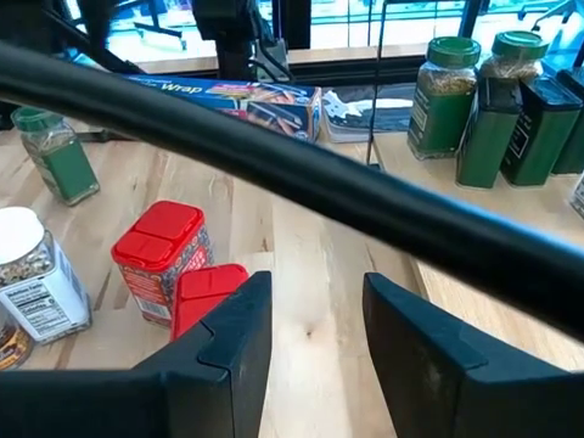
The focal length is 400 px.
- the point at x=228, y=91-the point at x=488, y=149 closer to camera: the point at x=488, y=149
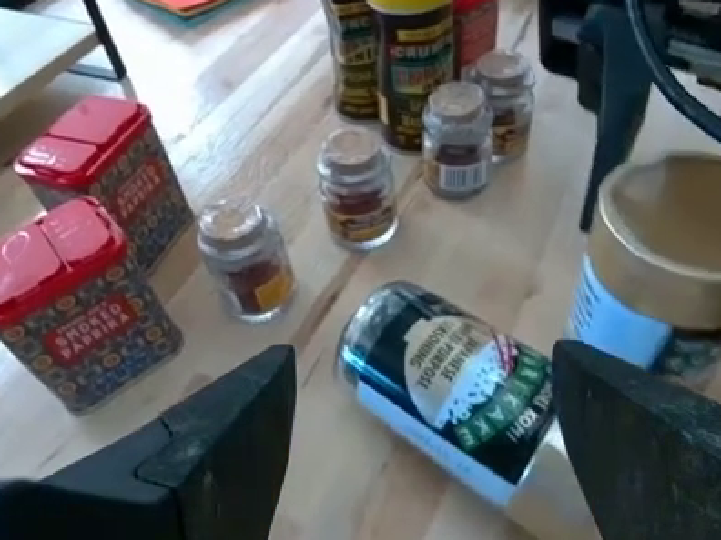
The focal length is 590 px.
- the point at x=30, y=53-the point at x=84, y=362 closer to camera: the point at x=84, y=362
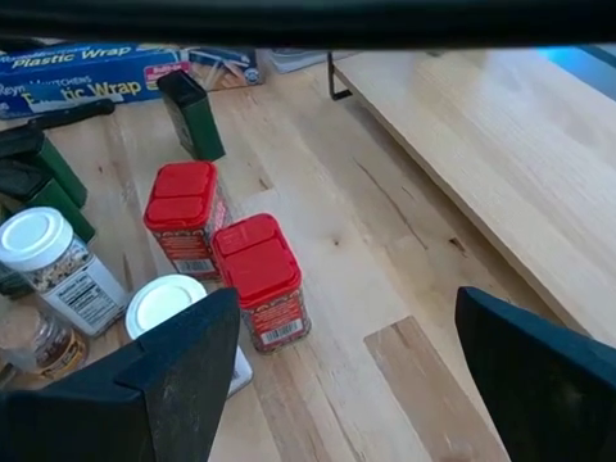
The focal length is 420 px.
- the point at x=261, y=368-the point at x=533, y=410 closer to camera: the point at x=533, y=410
